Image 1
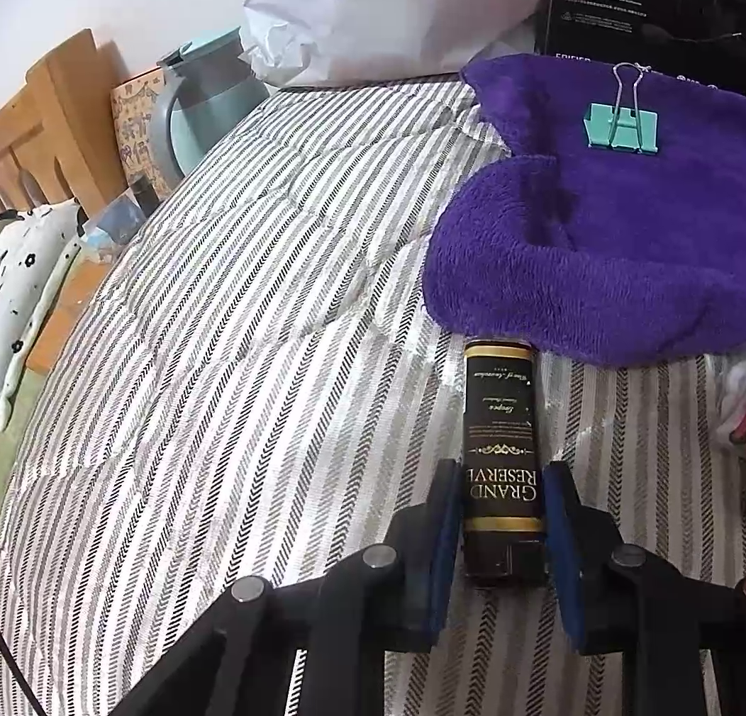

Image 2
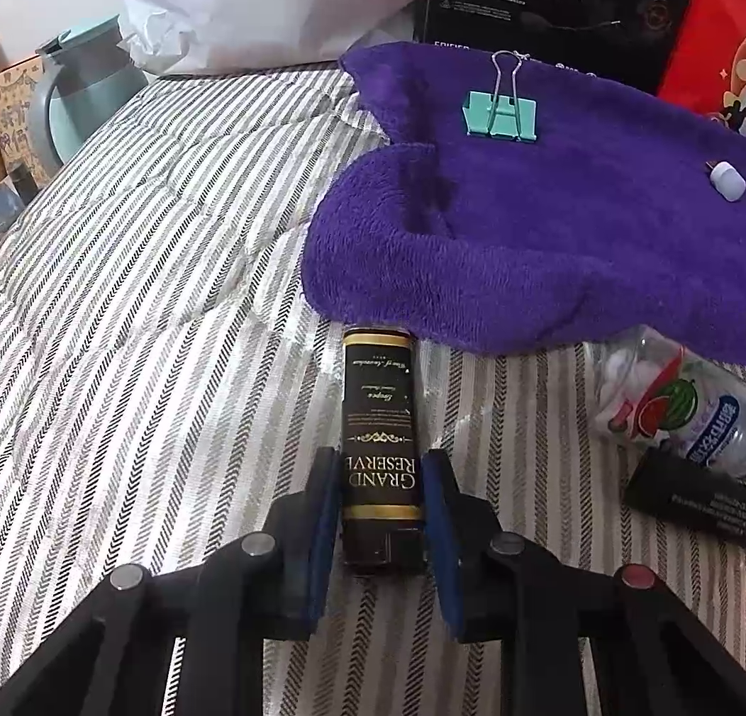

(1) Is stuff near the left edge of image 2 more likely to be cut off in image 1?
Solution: no
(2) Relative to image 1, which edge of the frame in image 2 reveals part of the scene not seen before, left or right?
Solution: right
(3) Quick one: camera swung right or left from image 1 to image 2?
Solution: right
